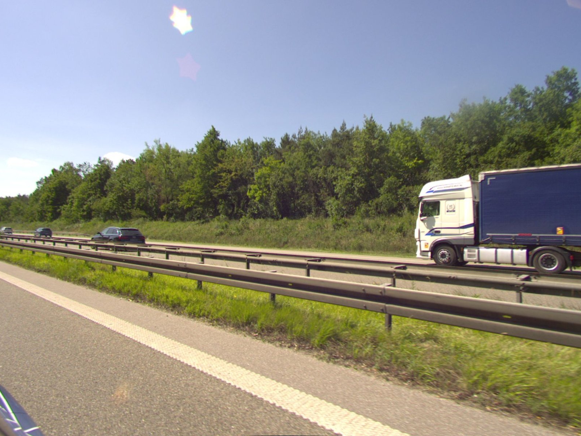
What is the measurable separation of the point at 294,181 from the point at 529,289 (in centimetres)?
3942

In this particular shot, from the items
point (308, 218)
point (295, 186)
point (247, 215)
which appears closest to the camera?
point (308, 218)

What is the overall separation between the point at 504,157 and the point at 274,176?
22.8m

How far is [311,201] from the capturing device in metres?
43.0

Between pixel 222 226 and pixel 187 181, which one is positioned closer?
pixel 222 226

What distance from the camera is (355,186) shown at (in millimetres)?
36371

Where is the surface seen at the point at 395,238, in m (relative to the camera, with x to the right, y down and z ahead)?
(8.33, 1.53, 28.73)

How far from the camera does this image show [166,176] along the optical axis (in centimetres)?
6097

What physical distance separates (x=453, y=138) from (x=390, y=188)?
821cm

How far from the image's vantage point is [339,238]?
31804mm

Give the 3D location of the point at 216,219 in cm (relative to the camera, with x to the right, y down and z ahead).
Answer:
(-948, 24, 4657)

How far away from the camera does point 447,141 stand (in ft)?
114

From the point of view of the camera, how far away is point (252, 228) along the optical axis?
40864 mm

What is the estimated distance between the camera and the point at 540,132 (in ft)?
99.8

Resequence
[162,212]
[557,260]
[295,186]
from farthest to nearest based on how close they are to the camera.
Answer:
1. [162,212]
2. [295,186]
3. [557,260]

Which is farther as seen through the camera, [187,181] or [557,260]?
[187,181]

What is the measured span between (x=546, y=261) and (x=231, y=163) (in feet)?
136

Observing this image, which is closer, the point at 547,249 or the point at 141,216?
the point at 547,249

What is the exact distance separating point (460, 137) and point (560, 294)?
35.3 metres

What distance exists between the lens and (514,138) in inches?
1202

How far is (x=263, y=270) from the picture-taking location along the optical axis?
39.4 feet

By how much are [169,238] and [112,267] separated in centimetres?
959

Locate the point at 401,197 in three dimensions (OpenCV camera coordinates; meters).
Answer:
(10.63, -1.94, 34.90)
